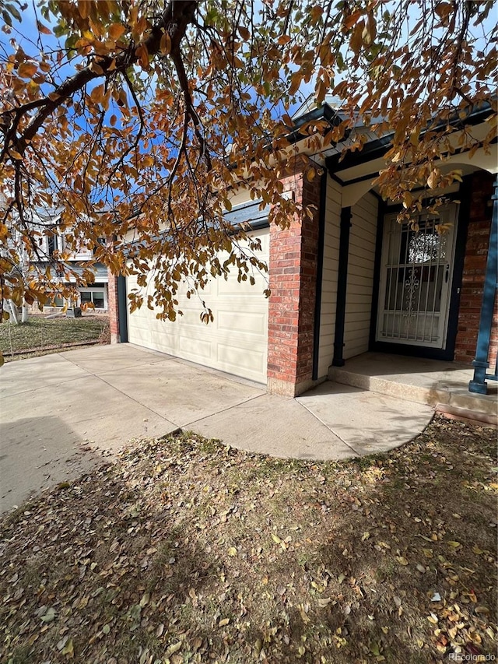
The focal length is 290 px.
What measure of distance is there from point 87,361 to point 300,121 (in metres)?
5.53

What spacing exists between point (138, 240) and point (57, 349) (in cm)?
635

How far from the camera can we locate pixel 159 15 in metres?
1.61

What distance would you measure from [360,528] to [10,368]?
247 inches

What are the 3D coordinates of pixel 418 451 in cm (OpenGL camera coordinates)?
(148, -105, -253)

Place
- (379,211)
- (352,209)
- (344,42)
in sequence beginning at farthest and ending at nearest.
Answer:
(379,211) → (352,209) → (344,42)

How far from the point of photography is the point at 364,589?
1369mm

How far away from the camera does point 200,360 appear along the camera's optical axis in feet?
18.3

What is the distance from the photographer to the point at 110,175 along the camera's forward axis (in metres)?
2.26

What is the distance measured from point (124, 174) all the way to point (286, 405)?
114 inches

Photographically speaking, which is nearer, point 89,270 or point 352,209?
point 89,270

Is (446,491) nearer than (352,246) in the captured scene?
Yes

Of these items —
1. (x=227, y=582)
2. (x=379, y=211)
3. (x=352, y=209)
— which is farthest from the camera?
(x=379, y=211)

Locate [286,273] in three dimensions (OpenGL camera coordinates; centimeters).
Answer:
(48, 75, -369)

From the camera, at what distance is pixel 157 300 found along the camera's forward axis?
2496mm

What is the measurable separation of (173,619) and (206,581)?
0.21 metres

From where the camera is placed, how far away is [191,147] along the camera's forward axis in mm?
2297

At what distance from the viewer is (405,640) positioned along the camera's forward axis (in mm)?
1171

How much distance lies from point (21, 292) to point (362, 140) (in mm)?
2263

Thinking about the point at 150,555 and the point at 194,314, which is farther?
the point at 194,314

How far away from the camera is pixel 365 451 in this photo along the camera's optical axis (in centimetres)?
252

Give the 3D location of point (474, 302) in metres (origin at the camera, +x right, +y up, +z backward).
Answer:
(3.24, 0.43, -4.16)

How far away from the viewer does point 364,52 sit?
6.25ft
